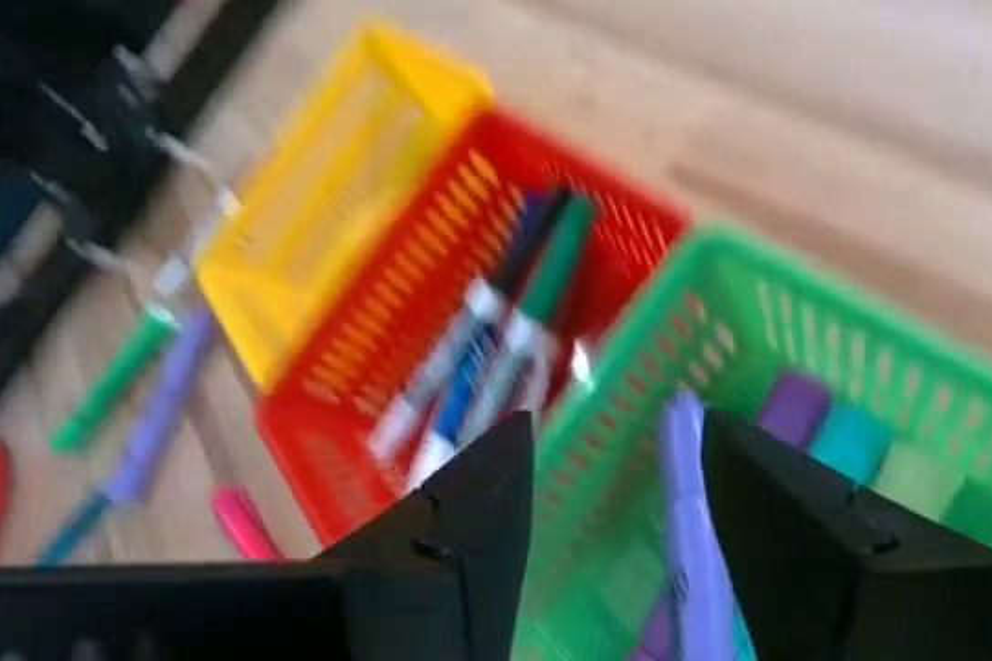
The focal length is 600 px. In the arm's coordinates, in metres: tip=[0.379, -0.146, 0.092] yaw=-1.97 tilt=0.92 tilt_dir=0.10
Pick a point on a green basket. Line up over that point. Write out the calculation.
Green basket: at (737, 314)
Spot straight below the gripper: (767, 495)
Error right in the picture ~ 0.005 m (as if seen from straight overhead; perspective puts the point's pixel left of the landing spot)
Error up in the picture ~ 0.050 m
Picture right, in the arm's axes = (cos(yaw), sin(yaw)) = (cos(-1.97), sin(-1.97)) = (-0.389, -0.921)
Picture up, in the arm's axes = (-sin(yaw), cos(yaw)) = (0.921, -0.389)
Move = error right * picture right + error up * picture up = 0.005 * (-0.389, -0.921) + 0.050 * (0.921, -0.389) = (0.044, -0.024) m
Target = tip + move = (0.379, -0.146) + (0.044, -0.024) = (0.423, -0.170) m
Distance to move = sqrt(0.044**2 + (-0.024)**2) = 0.050 m
Lined up before the move (within 0.02 m)? 0.050 >= 0.02, so no
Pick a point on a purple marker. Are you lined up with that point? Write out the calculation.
Purple marker: at (697, 571)
Spot straight below the gripper: (767, 495)
Error right in the picture ~ -0.012 m
Error up in the picture ~ -0.023 m
Picture right, in the arm's axes = (cos(yaw), sin(yaw)) = (cos(-1.97), sin(-1.97)) = (-0.389, -0.921)
Picture up, in the arm's axes = (-sin(yaw), cos(yaw)) = (0.921, -0.389)
Move = error right * picture right + error up * picture up = -0.012 * (-0.389, -0.921) + (-0.023) * (0.921, -0.389) = (-0.017, 0.020) m
Target = tip + move = (0.379, -0.146) + (-0.017, 0.020) = (0.362, -0.126) m
Distance to move = sqrt((-0.017)**2 + 0.020**2) = 0.026 m
Lined up (within 0.02 m)? 0.026 >= 0.02, so no
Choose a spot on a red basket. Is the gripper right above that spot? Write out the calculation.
Red basket: at (349, 368)
Spot straight below the gripper: (767, 495)
Error right in the picture ~ -0.152 m
Error up in the picture ~ 0.056 m
Picture right, in the arm's axes = (cos(yaw), sin(yaw)) = (cos(-1.97), sin(-1.97)) = (-0.389, -0.921)
Picture up, in the arm's axes = (-sin(yaw), cos(yaw)) = (0.921, -0.389)
Move = error right * picture right + error up * picture up = -0.152 * (-0.389, -0.921) + 0.056 * (0.921, -0.389) = (0.111, 0.118) m
Target = tip + move = (0.379, -0.146) + (0.111, 0.118) = (0.490, -0.028) m
Distance to move = sqrt(0.111**2 + 0.118**2) = 0.162 m
Lined up (within 0.02 m)? 0.162 >= 0.02, so no
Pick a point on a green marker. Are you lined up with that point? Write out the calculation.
Green marker: at (158, 327)
Spot straight below the gripper: (767, 495)
Error right in the picture ~ -0.370 m
Error up in the picture ~ 0.129 m
Picture right, in the arm's axes = (cos(yaw), sin(yaw)) = (cos(-1.97), sin(-1.97)) = (-0.389, -0.921)
Picture up, in the arm's axes = (-sin(yaw), cos(yaw)) = (0.921, -0.389)
Move = error right * picture right + error up * picture up = -0.370 * (-0.389, -0.921) + 0.129 * (0.921, -0.389) = (0.263, 0.291) m
Target = tip + move = (0.379, -0.146) + (0.263, 0.291) = (0.642, 0.145) m
Distance to move = sqrt(0.263**2 + 0.291**2) = 0.392 m
Lined up (within 0.02 m)? 0.392 >= 0.02, so no
